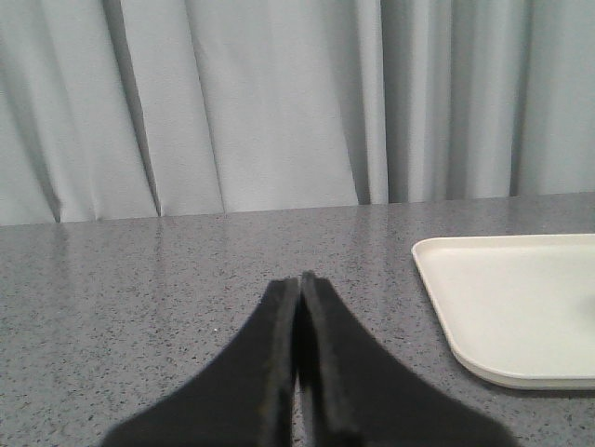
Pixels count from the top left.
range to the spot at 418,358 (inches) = 11.4
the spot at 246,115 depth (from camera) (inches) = 24.3
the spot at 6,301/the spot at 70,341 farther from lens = spot at 6,301
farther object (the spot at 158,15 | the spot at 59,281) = spot at 158,15
